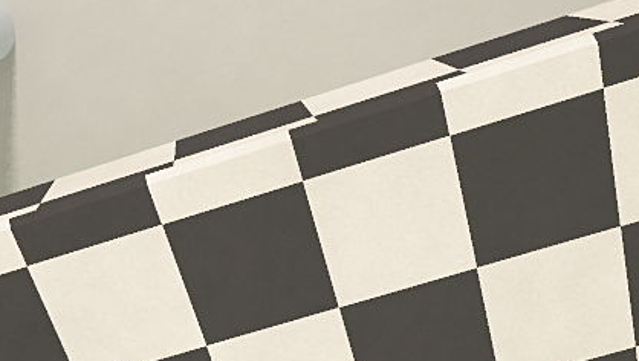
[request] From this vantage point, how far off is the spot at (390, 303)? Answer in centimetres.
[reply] I'd estimate 18.4 centimetres.
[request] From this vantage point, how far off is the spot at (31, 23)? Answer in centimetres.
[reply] I'd estimate 89.3 centimetres.
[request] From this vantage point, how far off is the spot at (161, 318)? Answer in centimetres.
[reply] I'd estimate 17.4 centimetres.
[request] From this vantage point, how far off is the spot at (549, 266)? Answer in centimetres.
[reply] I'd estimate 18.8 centimetres.
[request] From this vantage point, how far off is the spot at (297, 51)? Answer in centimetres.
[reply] I'd estimate 97.1 centimetres.
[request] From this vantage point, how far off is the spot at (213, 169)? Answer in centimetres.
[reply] I'd estimate 16.5 centimetres.
